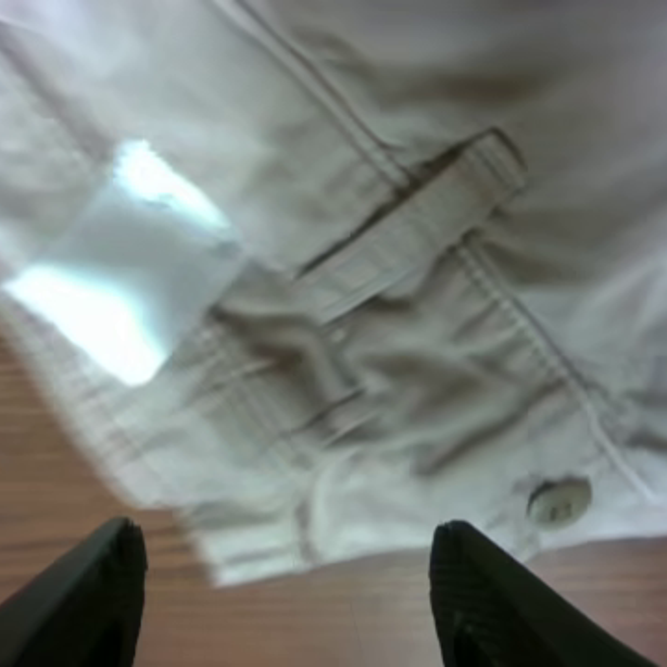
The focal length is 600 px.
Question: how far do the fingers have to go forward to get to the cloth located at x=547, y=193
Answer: 8.5 centimetres.

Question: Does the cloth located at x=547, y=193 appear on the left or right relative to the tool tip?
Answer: Right.

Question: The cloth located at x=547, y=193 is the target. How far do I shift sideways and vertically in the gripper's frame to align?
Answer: Right 6.8 centimetres; up 3.9 centimetres.

